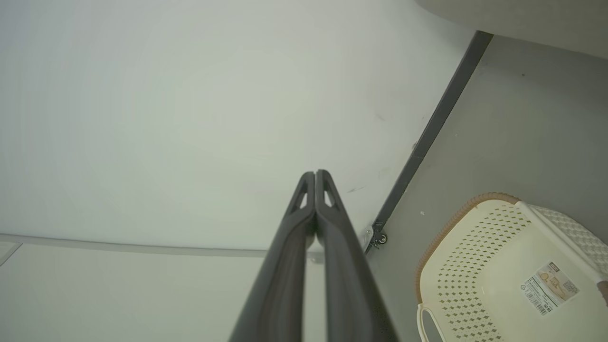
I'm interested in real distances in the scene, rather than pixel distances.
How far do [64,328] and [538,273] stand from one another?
3.588 ft

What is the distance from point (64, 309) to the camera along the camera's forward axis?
2.013ft

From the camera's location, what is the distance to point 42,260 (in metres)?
0.69

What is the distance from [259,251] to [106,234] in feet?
1.70

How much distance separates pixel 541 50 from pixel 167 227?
1.05 meters

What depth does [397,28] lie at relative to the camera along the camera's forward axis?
19.15 inches

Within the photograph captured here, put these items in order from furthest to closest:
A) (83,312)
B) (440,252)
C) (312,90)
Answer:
(83,312) → (312,90) → (440,252)

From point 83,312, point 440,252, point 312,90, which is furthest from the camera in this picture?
point 83,312

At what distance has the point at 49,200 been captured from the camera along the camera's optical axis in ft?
2.15

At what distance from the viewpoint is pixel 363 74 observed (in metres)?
0.54

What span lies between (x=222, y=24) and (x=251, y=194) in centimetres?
45.7

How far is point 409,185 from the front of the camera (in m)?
0.77

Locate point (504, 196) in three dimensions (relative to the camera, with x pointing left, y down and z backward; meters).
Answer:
(-0.284, 0.039, -0.326)

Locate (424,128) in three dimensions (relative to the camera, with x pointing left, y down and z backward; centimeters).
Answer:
(-33.7, -11.2, -65.1)

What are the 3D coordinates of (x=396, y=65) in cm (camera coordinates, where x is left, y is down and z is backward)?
(-21.2, -23.6, -53.5)

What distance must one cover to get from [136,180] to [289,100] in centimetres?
48.6

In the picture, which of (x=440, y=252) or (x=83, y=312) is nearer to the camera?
(x=440, y=252)

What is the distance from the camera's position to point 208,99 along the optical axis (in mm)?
538

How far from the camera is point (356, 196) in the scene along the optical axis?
790 millimetres

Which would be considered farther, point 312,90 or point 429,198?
point 429,198

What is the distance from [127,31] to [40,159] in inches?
17.37

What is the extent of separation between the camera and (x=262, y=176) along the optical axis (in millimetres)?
695
